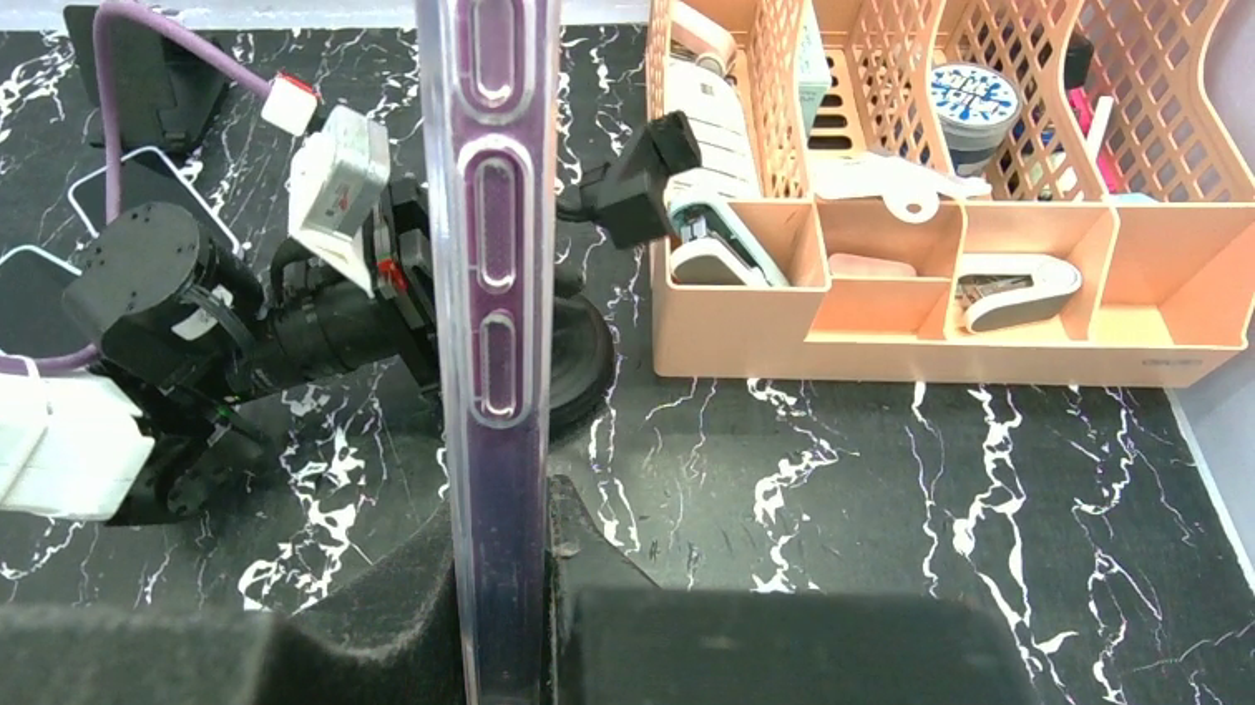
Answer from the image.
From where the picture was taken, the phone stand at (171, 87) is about 21.0 in away.
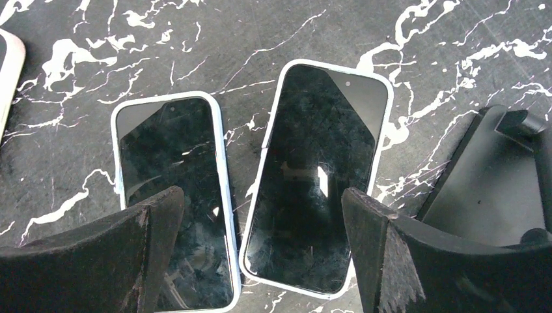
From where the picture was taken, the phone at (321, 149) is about 7.4 in away.
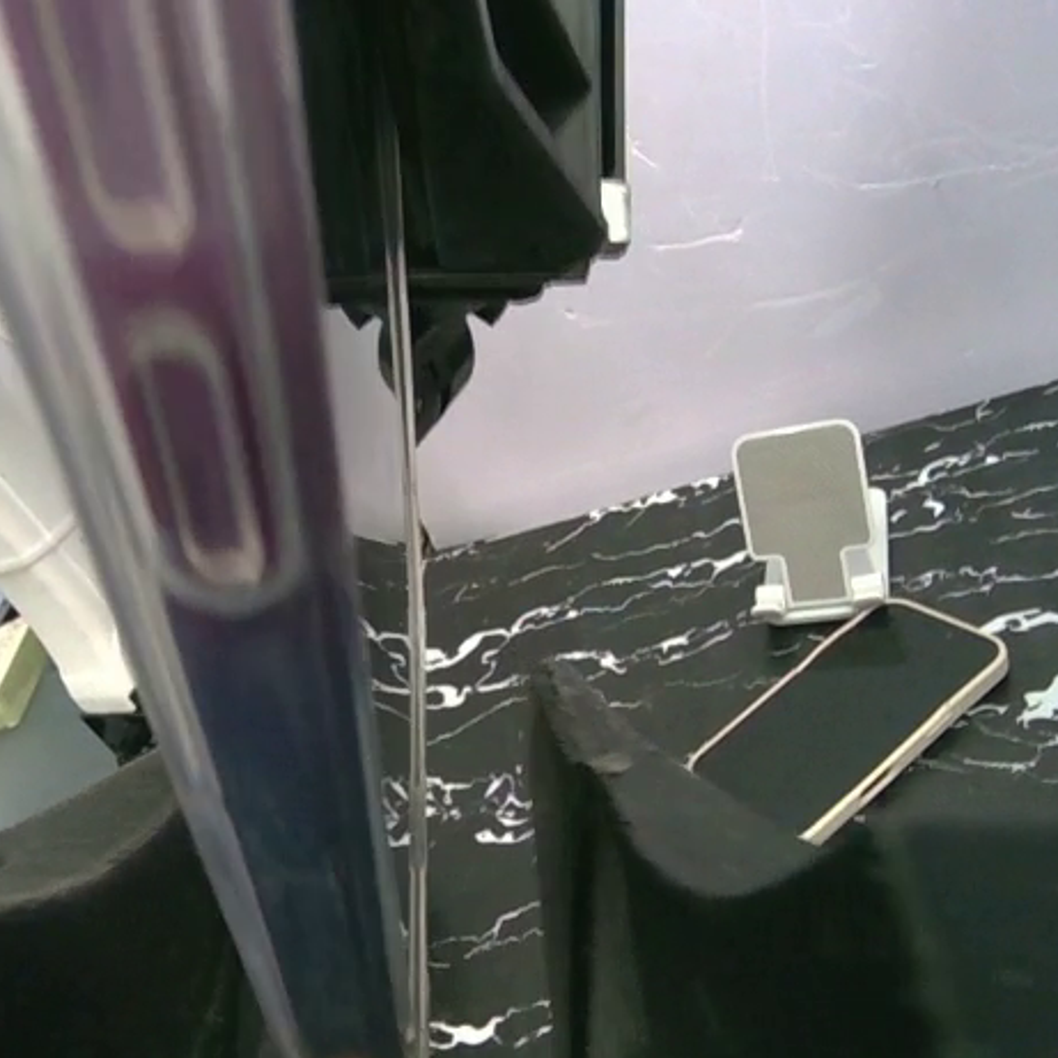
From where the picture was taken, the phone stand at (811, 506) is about 20.4 in away.
